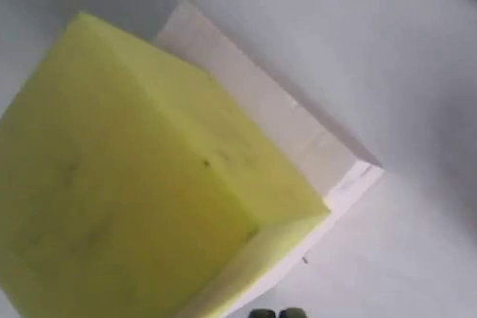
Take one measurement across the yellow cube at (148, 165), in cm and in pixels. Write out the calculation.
Real size ≈ 8.2 cm
Endpoints: (8, 297), (226, 93)
Size in the image = √((226 - 8)² + (297 - 93)²) = 299 px
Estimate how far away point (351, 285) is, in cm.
22.6
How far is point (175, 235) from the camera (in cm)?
9.6
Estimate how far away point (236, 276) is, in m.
0.109
